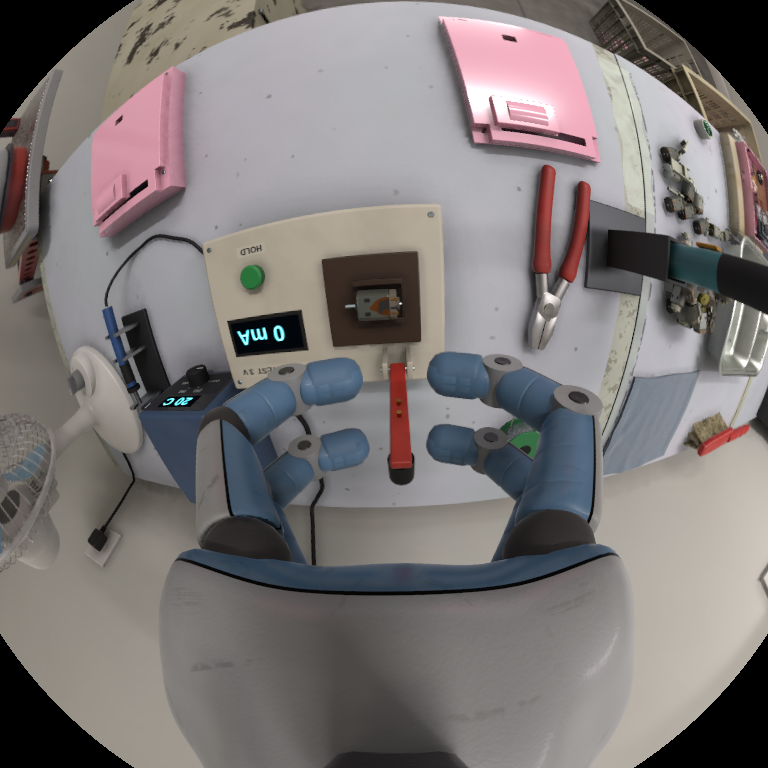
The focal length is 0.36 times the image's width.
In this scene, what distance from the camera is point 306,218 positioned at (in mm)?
157

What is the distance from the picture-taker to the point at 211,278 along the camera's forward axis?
6.88 inches

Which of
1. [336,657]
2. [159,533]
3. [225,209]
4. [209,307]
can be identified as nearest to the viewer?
[336,657]

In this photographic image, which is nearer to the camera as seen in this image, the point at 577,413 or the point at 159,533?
the point at 577,413

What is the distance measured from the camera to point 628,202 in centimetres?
15.9

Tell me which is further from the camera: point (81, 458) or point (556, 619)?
point (81, 458)

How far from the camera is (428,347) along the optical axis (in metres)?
0.20

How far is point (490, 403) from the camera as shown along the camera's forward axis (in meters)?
0.10

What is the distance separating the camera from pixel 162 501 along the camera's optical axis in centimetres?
39.7

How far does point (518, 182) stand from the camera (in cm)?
17.2

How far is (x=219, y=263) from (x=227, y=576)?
0.692 ft

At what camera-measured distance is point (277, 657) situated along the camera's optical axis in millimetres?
18

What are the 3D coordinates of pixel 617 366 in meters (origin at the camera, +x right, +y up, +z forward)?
(0.281, 0.021, 0.248)

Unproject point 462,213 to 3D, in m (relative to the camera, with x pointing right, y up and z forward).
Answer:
(0.065, 0.141, 0.192)

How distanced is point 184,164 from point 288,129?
4.55 inches

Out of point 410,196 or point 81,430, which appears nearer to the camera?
point 410,196

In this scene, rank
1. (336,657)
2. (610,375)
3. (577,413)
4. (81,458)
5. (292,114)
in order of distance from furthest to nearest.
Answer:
(81,458), (610,375), (292,114), (577,413), (336,657)

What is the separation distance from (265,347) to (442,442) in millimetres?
154

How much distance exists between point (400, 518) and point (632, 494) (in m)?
0.43

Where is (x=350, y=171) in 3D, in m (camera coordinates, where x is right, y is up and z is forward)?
(-0.027, 0.173, 0.177)

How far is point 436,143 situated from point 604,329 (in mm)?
249

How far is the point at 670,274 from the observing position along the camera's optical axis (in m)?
0.12
